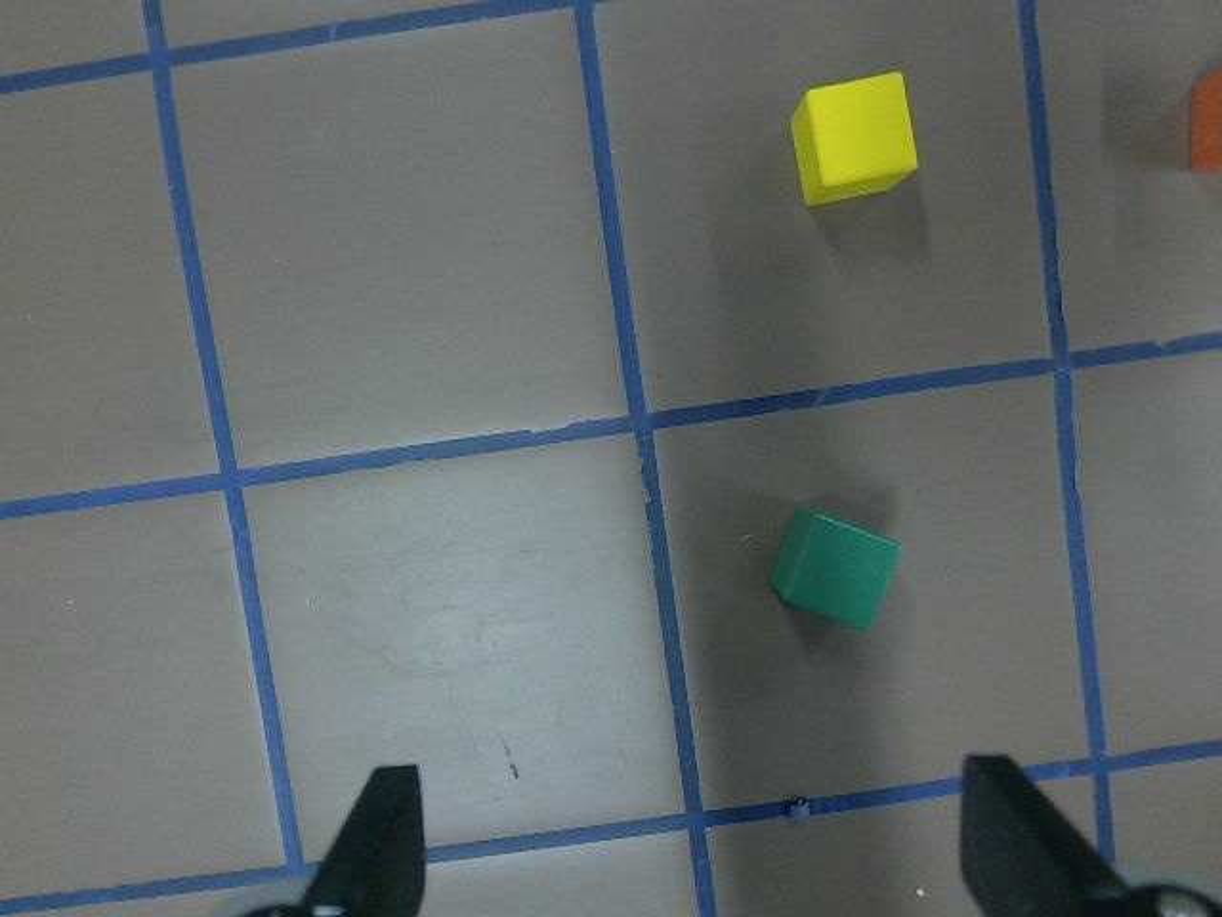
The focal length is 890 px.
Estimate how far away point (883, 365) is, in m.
0.506
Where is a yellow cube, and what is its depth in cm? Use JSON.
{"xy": [854, 144], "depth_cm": 44.7}
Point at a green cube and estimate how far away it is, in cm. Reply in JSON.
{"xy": [833, 568], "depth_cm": 46.4}
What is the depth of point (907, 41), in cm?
48.2
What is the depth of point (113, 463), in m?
0.513
